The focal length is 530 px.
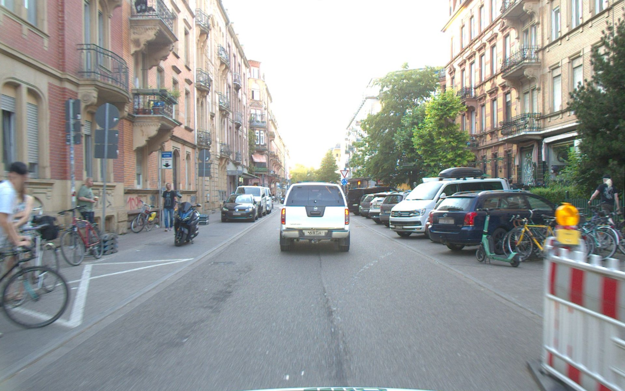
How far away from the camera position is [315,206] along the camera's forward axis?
507 inches

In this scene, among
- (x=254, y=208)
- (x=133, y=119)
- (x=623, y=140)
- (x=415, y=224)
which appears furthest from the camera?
(x=254, y=208)

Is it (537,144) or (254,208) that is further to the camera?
(537,144)

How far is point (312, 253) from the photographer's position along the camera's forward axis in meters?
13.5

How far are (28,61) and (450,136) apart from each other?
28.4m

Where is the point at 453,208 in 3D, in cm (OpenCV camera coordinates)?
(341, 39, 1314)

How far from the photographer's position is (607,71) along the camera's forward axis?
16644 mm

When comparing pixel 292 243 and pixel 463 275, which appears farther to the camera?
pixel 292 243

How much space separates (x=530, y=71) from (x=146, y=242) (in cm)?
2329

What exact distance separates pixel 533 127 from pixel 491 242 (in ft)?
71.7

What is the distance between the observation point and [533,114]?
30.8 metres

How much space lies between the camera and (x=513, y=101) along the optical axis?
110ft

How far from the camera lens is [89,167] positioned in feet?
54.0

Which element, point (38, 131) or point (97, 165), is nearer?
point (38, 131)

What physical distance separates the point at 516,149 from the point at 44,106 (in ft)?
90.7

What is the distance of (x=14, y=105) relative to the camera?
1231cm

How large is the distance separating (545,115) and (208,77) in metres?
20.3

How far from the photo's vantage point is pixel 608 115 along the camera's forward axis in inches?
634

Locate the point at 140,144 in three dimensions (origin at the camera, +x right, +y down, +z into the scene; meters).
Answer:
(-6.77, -1.76, 20.06)

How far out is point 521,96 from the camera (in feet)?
105

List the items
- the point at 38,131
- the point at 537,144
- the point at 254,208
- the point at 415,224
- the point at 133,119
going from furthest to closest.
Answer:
the point at 537,144 → the point at 254,208 → the point at 133,119 → the point at 415,224 → the point at 38,131

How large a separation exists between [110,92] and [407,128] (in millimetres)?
29752

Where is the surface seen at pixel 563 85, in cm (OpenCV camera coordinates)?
(1269, -524, 2715)
